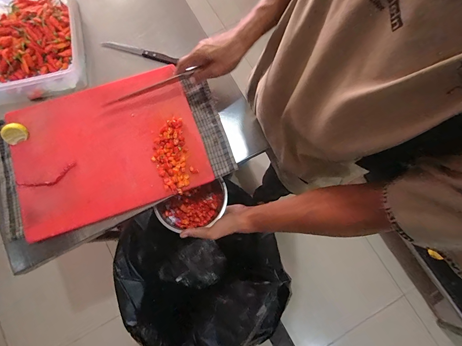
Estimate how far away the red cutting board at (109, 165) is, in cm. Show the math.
Edges: (14, 179), (194, 119)
Actual span parallel to the image plane: about 40.7 cm
Span in pixels = sqrt((194 - 14)^2 + (179 - 119)^2) = 190 px
Focal length: about 260 px
Depth = focal length * actual span / span in pixels = 260 * 40.7 / 190 = 55.7 cm
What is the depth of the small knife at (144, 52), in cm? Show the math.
Edges: (102, 42), (176, 63)
Actual span parallel to the image plane: about 18.9 cm
Span in pixels = sqrt((176 - 102)^2 + (63 - 42)^2) = 77 px
Depth = focal length * actual span / span in pixels = 260 * 18.9 / 77 = 63.8 cm
